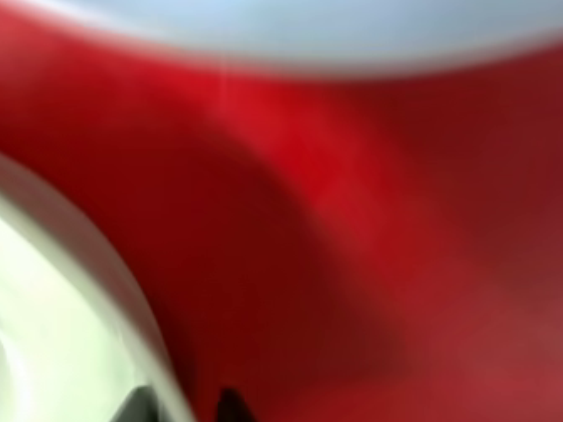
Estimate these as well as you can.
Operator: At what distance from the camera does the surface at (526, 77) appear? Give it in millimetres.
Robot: 98 millimetres.
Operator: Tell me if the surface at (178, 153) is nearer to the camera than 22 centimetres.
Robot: Yes.
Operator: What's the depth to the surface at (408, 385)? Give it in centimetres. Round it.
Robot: 11 centimetres.
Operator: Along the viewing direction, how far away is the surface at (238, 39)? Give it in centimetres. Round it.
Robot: 9 centimetres.
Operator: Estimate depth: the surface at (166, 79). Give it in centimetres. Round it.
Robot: 9 centimetres.
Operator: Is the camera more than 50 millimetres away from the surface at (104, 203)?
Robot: Yes.
